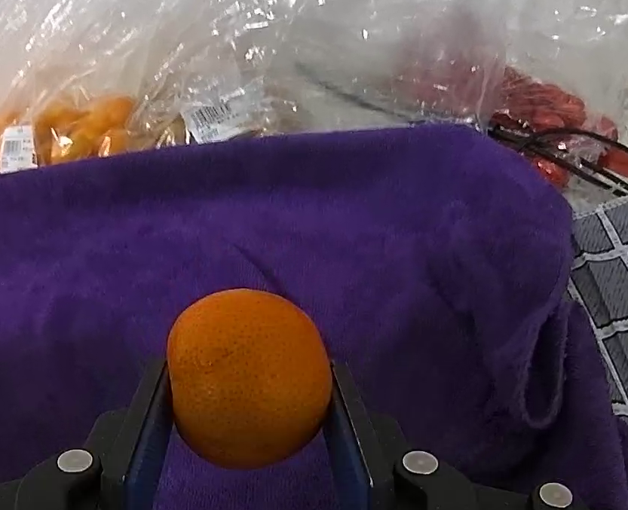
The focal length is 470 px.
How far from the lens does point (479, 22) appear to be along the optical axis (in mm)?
206

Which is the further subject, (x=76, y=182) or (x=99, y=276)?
(x=76, y=182)

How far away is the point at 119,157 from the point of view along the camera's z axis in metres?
0.236

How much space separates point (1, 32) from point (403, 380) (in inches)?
13.55

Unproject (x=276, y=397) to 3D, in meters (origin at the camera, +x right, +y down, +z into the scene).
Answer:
(-0.008, 0.030, 0.096)

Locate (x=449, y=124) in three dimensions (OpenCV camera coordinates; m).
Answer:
(0.071, -0.066, 0.227)

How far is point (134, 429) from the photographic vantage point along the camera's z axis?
8.1 centimetres

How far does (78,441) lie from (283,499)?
0.264 ft

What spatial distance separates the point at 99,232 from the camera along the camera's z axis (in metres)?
0.237

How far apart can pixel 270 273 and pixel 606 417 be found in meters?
0.147

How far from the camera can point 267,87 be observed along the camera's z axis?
0.244m

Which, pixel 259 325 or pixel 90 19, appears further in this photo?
pixel 90 19

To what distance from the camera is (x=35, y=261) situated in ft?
0.736

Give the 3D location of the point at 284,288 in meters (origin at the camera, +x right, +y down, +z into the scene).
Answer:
(-0.012, 0.014, 0.196)

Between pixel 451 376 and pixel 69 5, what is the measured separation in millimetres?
322

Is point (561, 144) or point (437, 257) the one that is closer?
point (437, 257)

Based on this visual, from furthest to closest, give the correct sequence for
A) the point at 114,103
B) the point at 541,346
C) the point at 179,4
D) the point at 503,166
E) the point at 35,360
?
the point at 114,103 > the point at 179,4 > the point at 503,166 > the point at 35,360 > the point at 541,346

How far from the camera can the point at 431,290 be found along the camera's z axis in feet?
0.612

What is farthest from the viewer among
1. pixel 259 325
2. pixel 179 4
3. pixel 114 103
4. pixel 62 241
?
pixel 114 103

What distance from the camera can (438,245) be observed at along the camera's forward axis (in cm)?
20.0

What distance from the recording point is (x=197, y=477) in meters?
0.140

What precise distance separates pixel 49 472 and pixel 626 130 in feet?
1.198

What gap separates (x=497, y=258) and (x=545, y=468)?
0.082 m
